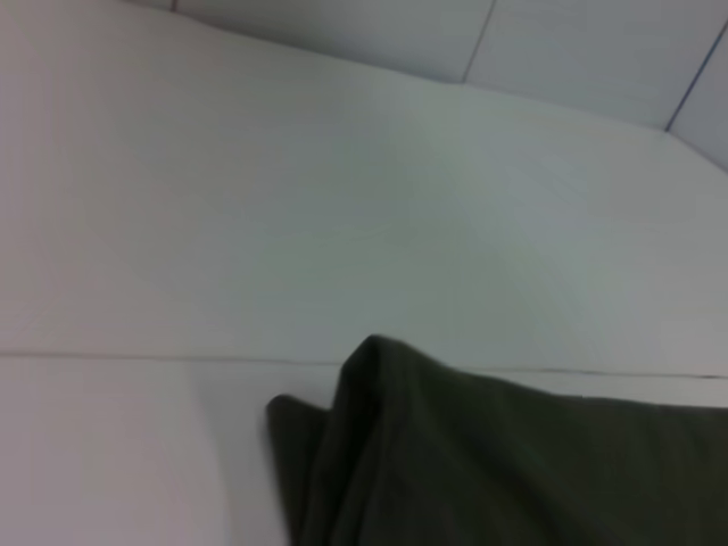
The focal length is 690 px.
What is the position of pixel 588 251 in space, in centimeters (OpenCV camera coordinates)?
(20.5, -2.3, 61.4)

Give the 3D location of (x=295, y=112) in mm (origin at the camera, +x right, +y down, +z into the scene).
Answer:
(-59, -161, 671)

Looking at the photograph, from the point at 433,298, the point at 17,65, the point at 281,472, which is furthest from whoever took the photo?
the point at 17,65

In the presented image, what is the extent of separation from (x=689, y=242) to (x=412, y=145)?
11.91 inches

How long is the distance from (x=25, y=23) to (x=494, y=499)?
1.938ft

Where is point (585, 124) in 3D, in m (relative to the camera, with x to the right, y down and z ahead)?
(0.328, -0.221, 1.002)

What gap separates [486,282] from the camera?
1.647 ft

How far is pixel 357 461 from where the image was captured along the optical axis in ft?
1.012

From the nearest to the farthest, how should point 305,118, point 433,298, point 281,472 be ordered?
1. point 281,472
2. point 433,298
3. point 305,118

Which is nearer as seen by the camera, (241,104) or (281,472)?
(281,472)

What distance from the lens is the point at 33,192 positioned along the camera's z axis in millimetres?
414

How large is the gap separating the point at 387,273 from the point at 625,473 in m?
0.189

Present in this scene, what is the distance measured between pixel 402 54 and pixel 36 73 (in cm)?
49.2

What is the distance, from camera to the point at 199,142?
546 mm

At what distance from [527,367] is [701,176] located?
0.680 m

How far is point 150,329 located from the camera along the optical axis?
1.137ft

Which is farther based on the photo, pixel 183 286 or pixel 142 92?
pixel 142 92

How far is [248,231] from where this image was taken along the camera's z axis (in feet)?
1.494

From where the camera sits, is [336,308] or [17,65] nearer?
[336,308]

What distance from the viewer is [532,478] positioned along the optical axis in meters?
0.342

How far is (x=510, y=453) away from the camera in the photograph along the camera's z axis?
0.352 m

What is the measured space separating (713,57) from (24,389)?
112.6 cm

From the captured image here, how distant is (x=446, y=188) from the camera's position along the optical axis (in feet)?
2.069
